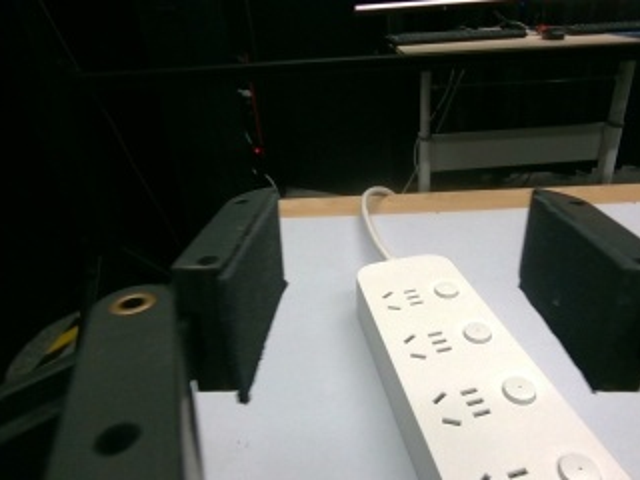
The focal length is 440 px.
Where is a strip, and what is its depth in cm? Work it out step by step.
Position in the image: (473, 369)
Edges: (406, 446), (524, 350)
Apparent size = sqrt((524 - 406)^2 + (446 - 350)^2) = 152 px
Physical size: about 7.6 cm
Depth = focal length * physical size / apparent size = 440 * 7.6 / 152 = 22.0 cm
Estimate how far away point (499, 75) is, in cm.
217.2
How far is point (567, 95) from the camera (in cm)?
223.0
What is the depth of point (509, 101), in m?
2.24
